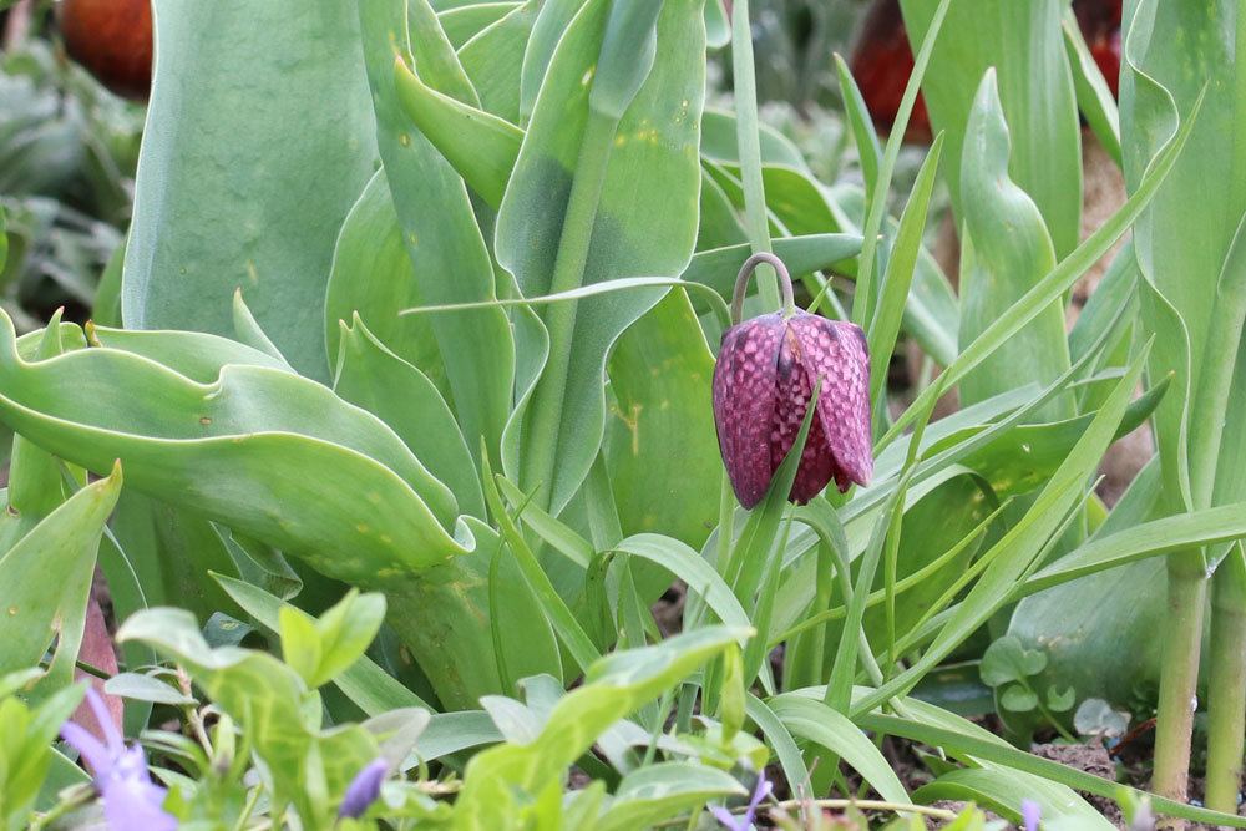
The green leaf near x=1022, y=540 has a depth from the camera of four hundred forty-two millimetres.
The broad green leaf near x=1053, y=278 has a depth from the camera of four hundred forty-three millimetres.
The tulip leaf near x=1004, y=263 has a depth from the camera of five hundred thirty-seven millimetres.
